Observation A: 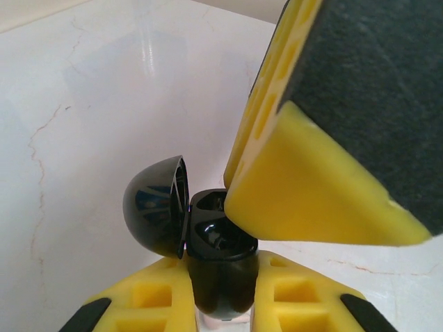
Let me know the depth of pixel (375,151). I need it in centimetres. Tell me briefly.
Roughly 4.1 cm.
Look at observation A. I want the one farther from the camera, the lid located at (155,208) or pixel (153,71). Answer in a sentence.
That would be pixel (153,71).
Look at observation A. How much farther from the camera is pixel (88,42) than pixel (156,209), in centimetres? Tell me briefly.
Estimated 36.4 cm.
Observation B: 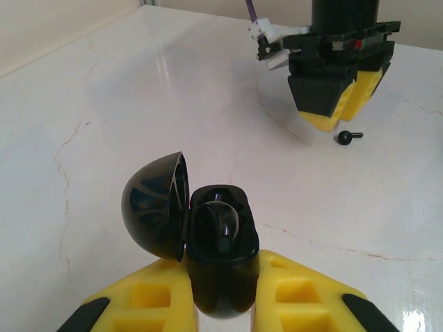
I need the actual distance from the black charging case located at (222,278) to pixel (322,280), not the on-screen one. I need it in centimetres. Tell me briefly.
Around 2.5 cm.
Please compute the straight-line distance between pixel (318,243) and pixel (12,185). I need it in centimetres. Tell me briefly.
About 31.6 cm, straight-line.
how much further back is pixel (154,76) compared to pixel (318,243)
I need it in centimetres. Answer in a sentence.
Pixel (154,76) sits 20.1 cm further back.
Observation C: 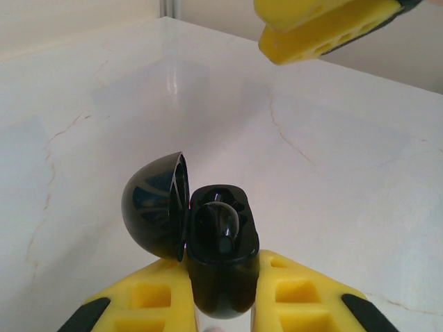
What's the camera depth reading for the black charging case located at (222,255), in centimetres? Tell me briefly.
Roughly 6.9 cm from the viewpoint.
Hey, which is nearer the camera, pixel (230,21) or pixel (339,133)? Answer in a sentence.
Pixel (339,133) is the nearer one.
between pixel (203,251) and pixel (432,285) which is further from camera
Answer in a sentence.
I think pixel (432,285).
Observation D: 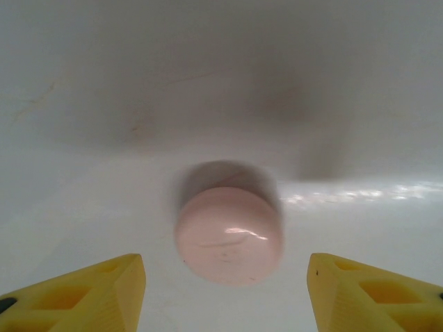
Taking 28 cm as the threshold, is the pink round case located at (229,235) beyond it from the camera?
No
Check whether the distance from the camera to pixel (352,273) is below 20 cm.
Yes
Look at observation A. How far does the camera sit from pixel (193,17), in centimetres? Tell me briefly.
About 53.7 cm from the camera.
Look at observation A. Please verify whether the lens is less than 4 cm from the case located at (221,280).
No
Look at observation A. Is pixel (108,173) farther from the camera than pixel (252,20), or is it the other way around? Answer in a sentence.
Pixel (252,20) is the more distant one.
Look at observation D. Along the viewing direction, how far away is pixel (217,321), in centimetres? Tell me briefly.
Close to 16.8 cm.
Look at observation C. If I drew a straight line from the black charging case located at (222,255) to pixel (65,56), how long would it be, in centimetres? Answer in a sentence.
I get 51.3 cm.
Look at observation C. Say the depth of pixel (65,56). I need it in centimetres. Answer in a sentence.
Its depth is about 45.7 cm.
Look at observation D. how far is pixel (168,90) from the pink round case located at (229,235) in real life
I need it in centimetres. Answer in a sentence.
It comes to 6.6 cm.
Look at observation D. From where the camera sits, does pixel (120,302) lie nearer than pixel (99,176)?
Yes
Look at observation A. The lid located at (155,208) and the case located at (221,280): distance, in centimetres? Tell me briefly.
Just about 2.6 cm.
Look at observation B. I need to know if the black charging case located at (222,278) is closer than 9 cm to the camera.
Yes
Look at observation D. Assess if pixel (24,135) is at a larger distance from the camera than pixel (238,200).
Yes
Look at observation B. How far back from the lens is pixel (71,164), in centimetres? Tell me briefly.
30.9 cm from the camera.
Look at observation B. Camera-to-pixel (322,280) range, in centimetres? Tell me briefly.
Depth: 6.9 cm.
